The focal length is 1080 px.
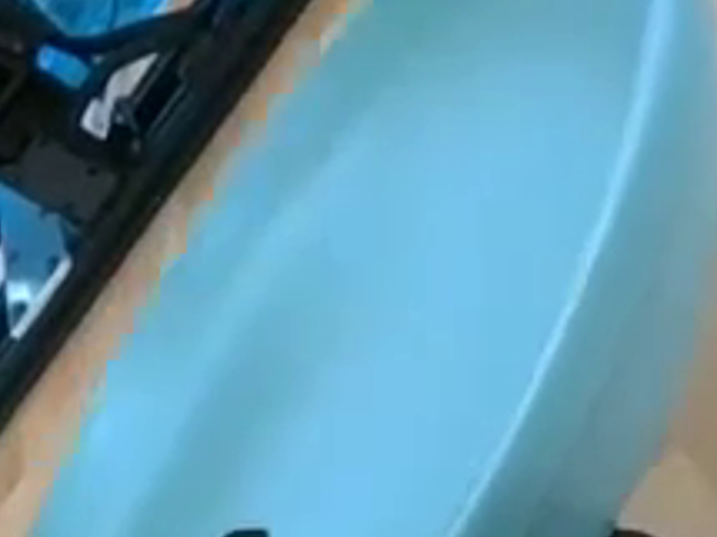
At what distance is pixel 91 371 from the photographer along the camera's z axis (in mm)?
481

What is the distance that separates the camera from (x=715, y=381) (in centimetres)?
23.4

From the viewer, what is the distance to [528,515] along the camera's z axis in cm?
10.0

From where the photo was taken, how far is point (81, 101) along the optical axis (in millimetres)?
491

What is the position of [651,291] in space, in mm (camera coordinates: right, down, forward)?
(29, 3, 106)

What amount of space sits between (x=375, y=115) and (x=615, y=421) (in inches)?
4.55

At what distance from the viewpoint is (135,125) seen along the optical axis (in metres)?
0.509

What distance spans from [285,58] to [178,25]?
63 millimetres

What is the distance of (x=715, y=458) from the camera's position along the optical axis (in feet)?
0.738

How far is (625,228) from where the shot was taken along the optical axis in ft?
0.343

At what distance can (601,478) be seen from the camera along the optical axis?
10.6cm

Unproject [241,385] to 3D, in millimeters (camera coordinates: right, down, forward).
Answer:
(-24, 24, 218)
